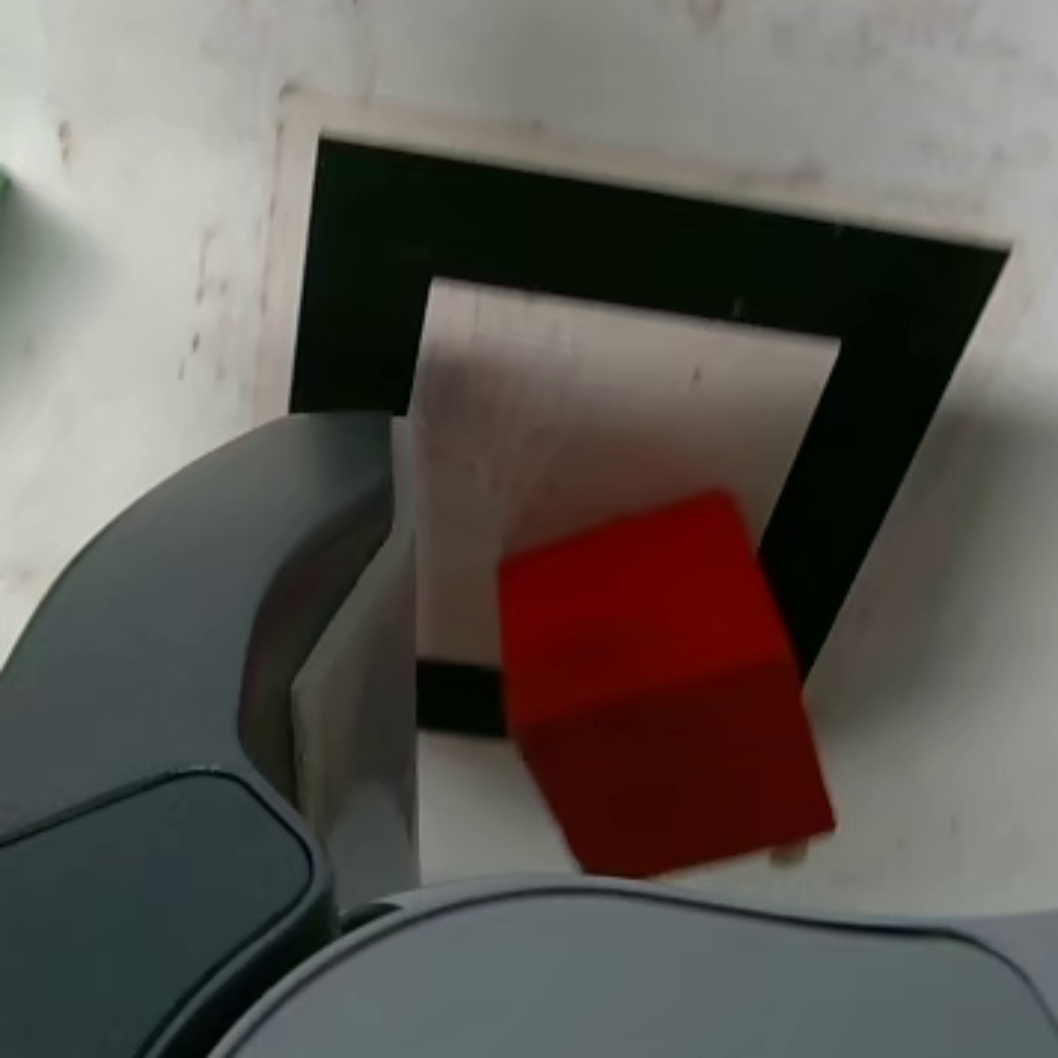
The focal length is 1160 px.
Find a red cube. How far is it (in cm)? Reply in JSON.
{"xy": [655, 687], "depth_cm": 16.2}
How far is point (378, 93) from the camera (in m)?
0.151
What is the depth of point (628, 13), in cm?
14.5
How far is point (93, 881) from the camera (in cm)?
7.1
